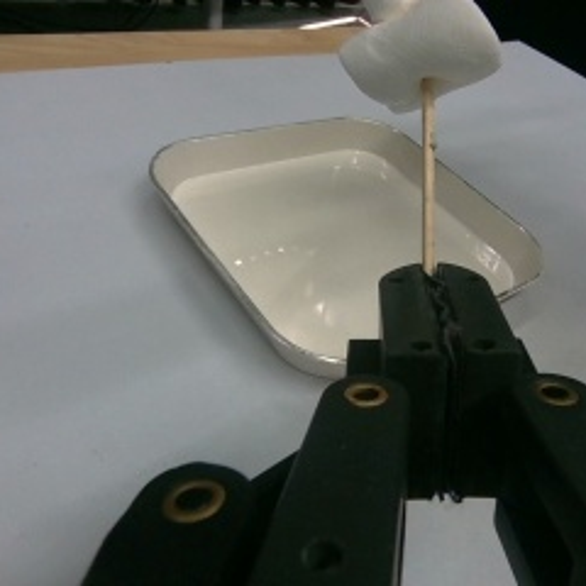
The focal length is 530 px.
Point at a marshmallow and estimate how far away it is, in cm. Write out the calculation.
Pixel: (438, 42)
Edges: (340, 56), (499, 56)
Size in the image = 499 - 340 = 159 px
Real size ≈ 5.2 cm
Depth = focal length * real size / size in the image = 530 * 5.2 / 159 = 17.3 cm
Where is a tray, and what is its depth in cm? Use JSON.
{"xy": [294, 198], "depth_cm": 27.0}
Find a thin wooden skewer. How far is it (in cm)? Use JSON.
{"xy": [426, 81], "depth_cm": 17.0}
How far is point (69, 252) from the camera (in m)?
0.21
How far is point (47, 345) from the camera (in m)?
0.18
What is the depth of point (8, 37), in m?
0.36
